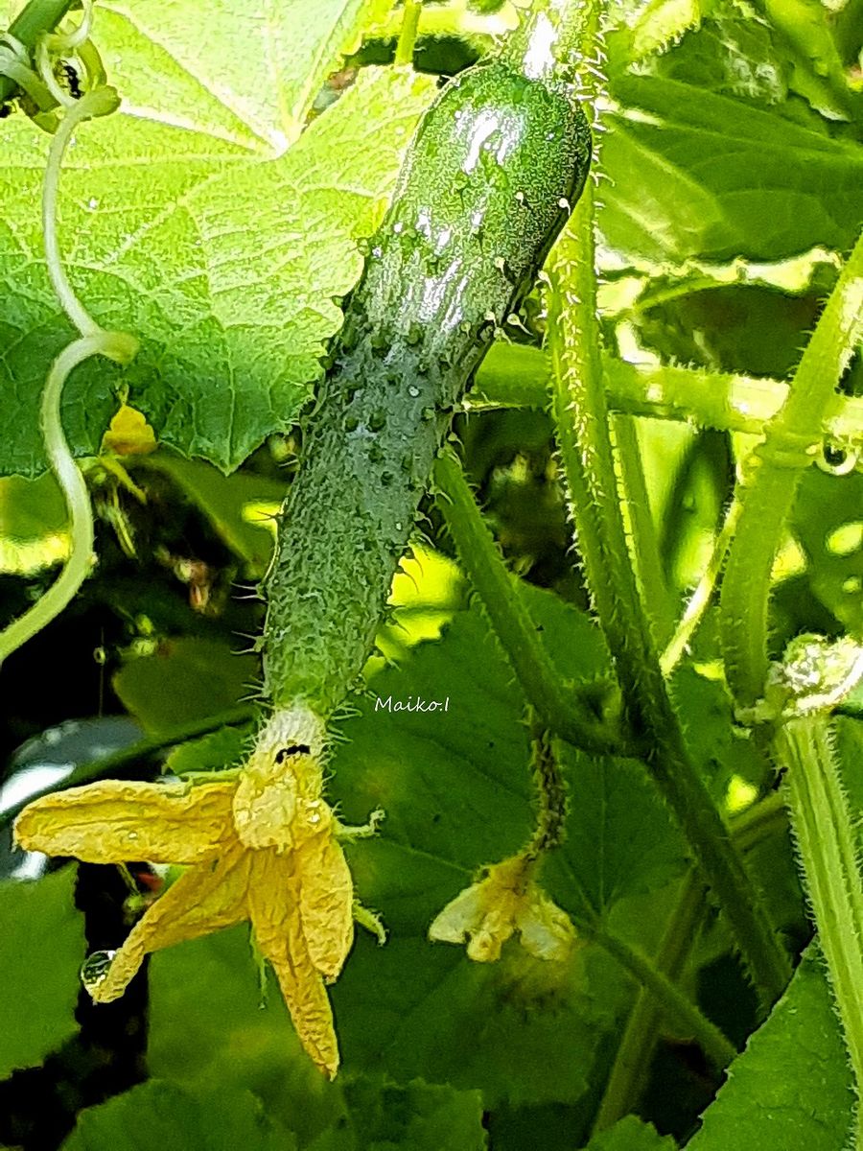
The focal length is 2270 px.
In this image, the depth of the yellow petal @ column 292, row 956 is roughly 0.311 m.
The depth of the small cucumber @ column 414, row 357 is 0.322 m.
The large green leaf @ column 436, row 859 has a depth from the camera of 0.455 m.
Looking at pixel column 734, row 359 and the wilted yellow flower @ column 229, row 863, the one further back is pixel column 734, row 359.
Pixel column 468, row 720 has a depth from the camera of 0.459 m.
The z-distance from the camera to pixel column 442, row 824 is 0.456 m.
